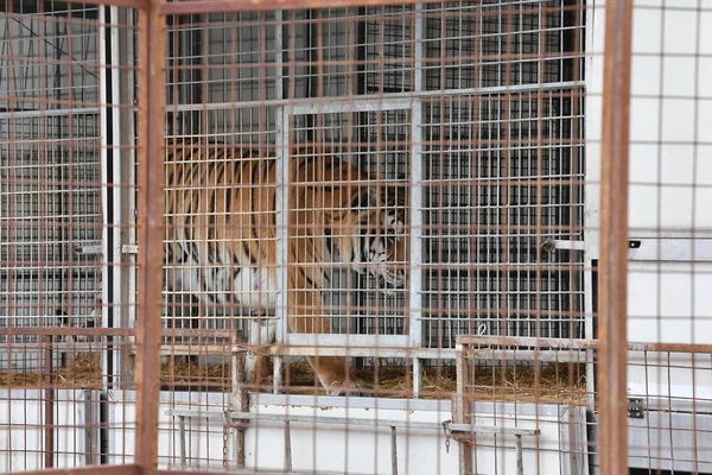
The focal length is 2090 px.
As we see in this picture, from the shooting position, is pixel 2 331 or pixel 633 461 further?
pixel 633 461

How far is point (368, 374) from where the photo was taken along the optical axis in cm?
1341

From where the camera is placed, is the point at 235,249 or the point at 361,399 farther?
the point at 235,249

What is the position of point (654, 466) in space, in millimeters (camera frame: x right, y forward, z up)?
(1511, 10594, -1156)

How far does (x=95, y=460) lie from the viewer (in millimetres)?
12375

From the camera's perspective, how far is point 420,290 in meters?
11.6

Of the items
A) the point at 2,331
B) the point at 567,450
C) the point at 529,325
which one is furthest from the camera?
the point at 529,325

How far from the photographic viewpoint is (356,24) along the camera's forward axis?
14.0 metres

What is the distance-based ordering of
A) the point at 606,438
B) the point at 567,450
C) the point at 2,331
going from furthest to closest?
the point at 567,450 > the point at 2,331 > the point at 606,438

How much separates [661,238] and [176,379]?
357cm

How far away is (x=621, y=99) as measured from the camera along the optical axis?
5598 millimetres

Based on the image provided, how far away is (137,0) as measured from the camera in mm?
6355

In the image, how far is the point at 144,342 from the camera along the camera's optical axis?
635 centimetres

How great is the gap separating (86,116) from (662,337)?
5.77 meters

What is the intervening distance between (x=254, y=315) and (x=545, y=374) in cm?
220

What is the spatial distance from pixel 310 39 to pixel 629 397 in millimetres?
3892

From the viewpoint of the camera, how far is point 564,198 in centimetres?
1384

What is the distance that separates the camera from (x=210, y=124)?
15227 mm

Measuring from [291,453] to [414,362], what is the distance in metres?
0.91

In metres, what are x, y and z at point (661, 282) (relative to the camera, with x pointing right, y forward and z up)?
(1.56, 10.70, -0.23)

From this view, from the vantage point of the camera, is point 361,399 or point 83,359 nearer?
point 361,399

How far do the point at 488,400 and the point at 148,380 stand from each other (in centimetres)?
495

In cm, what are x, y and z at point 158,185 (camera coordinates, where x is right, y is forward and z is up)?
(-60, 632, 16)
